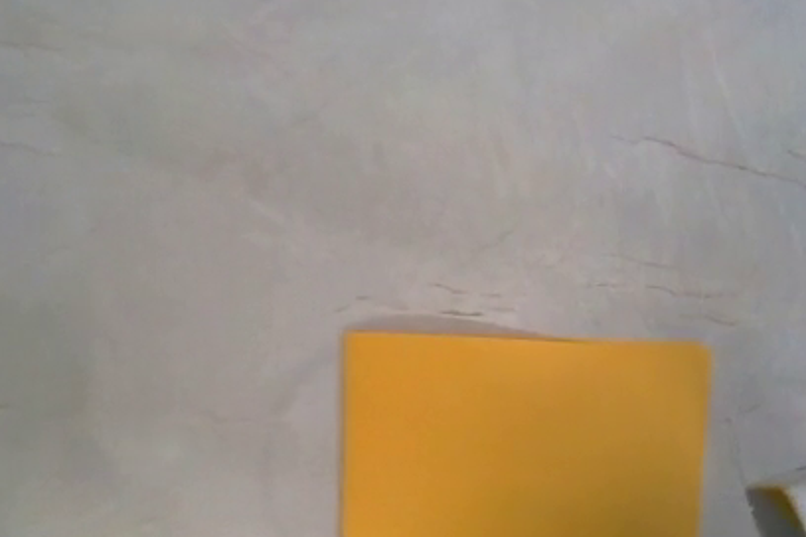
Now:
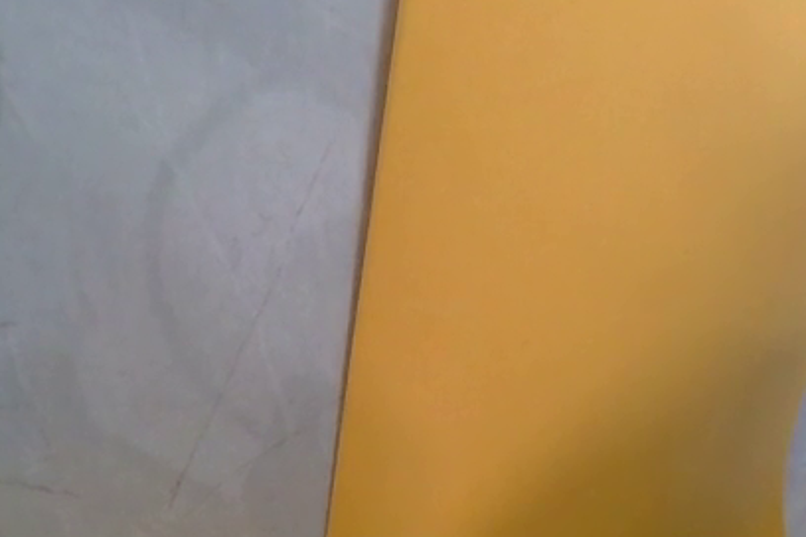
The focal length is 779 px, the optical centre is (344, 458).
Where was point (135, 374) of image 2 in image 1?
out of view
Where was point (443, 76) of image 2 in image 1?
[371, 451]
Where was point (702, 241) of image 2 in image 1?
[568, 497]
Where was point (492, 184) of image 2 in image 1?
[409, 494]
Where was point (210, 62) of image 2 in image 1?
[252, 473]
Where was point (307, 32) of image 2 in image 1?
[296, 450]
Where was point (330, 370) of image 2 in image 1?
out of view
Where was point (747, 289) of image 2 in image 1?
[616, 518]
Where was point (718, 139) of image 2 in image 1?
[563, 439]
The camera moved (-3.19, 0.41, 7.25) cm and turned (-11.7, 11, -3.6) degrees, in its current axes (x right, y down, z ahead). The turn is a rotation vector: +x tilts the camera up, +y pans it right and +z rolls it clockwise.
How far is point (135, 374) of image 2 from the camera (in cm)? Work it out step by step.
Match in image 1: out of view, so can't triangulate
Depth by eye ≈ 6.6 cm
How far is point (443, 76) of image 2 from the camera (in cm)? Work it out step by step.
Match in image 1: (371, 451)
Lens distortion: small
Without the rotation = (371, 451) rotated by (11.7, -11, 3.6) degrees = (224, 285)
Shift in x = 224 − 443 = -219 px
Pixels from centre = 224 − 344 = -120 px
Depth = (focal length × move right − pixels from centre × move ahead) / shift = (779 × (-3.19) − (-120) × 7.25) / (-219) = (-2485.01 − (-870)) / (-219) = -1615.01 / (-219) = 7.4 cm
